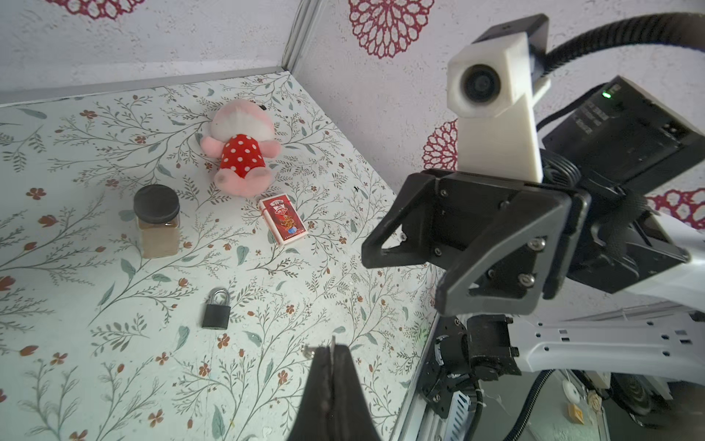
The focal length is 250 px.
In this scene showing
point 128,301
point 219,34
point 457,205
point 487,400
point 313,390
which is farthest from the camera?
point 219,34

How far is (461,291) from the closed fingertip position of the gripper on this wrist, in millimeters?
69

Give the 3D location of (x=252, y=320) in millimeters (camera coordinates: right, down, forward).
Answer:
(-117, 142, 366)

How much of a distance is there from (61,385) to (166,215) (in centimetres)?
18.7

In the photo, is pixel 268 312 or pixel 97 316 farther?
pixel 268 312

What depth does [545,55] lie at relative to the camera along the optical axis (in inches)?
5.38

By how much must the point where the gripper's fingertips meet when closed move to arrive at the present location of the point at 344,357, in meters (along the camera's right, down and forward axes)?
(0.005, -0.007, -0.011)

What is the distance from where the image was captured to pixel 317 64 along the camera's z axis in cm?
72.9

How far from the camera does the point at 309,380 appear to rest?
0.242 ft

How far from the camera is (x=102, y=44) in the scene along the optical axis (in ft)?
1.368

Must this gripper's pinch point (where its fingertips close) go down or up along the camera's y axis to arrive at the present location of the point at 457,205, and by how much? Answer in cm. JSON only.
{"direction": "up", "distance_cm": 5.9}

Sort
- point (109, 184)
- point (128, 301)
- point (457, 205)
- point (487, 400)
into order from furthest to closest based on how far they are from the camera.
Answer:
point (487, 400), point (109, 184), point (128, 301), point (457, 205)

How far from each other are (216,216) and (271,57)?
1.738 feet

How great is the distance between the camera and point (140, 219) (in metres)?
0.269

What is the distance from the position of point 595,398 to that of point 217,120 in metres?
1.169

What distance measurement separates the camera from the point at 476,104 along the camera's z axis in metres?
0.138

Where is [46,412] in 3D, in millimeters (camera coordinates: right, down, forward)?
(-277, 177, 237)

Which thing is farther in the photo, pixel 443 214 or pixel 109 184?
pixel 109 184

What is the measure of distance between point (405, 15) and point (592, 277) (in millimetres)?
593

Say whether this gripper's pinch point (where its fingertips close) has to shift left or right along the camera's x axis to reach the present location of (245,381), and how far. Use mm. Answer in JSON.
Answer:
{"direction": "left", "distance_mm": 113}

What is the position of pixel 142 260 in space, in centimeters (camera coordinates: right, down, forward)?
(-25.6, 5.3, 33.5)

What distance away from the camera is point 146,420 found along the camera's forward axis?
0.267 metres

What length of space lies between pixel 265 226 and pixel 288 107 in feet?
1.136

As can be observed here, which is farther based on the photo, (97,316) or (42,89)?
(42,89)

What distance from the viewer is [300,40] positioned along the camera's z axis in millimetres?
700

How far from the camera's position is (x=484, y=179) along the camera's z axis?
164 millimetres

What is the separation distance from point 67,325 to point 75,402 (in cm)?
7.6
